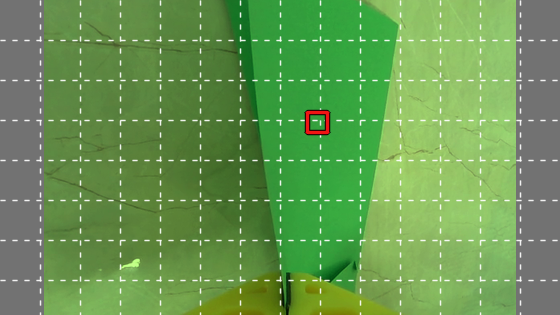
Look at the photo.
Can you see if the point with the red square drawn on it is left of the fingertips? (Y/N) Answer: N
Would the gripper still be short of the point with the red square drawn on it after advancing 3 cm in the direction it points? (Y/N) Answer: Y
